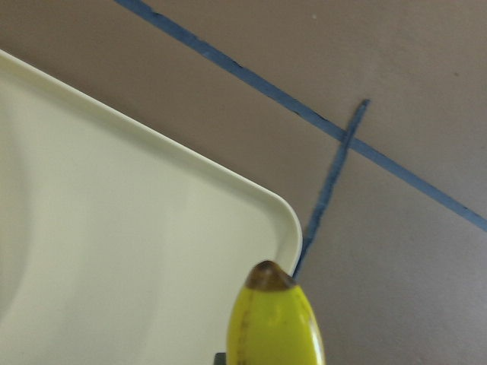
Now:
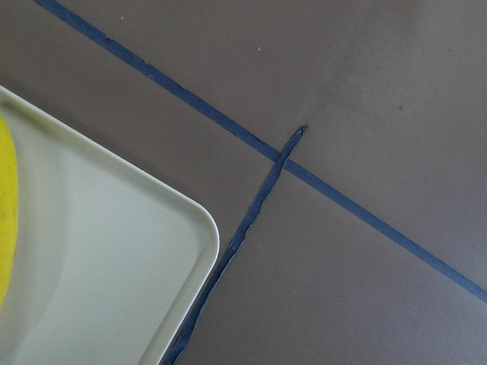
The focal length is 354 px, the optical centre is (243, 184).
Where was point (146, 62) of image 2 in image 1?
[199, 39]
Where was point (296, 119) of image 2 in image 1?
[358, 92]
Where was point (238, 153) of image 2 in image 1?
[304, 135]
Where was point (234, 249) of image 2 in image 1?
[310, 237]
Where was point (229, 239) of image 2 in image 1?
[304, 227]
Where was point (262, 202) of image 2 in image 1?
[332, 186]
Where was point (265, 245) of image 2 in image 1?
[338, 231]
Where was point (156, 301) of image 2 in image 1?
hidden
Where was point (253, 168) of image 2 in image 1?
[319, 150]
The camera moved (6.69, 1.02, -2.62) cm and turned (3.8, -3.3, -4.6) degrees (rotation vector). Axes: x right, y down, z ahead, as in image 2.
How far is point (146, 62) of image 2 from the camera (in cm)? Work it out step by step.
In image 1: (199, 39)
Lens distortion: small
Without the rotation = (199, 39) rotated by (-3.8, 3.3, 4.6) degrees = (231, 64)
Disparity in x = 231 - 146 = 85 px
Pixels from centre = 231 - 243 = -12 px
Depth = (focal length * move right - pixels from centre * move ahead) / disparity = (354 * 6.69 - (-12) * (-2.62)) / 85 = (2368.26 - 31.44) / 85 = 2336.82 / 85 = 27.5 cm
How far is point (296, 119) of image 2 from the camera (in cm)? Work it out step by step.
In image 1: (358, 92)
Lens distortion: small
Without the rotation = (358, 92) rotated by (-3.8, 3.3, 4.6) degrees = (385, 125)
Disparity in x = 385 - 296 = 89 px
Pixels from centre = 385 - 243 = 142 px
Depth = (focal length * move right - pixels from centre * move ahead) / disparity = (354 * 6.69 - 142 * (-2.62)) / 89 = (2368.26 - (-372.04)) / 89 = 2740.3 / 89 = 30.8 cm
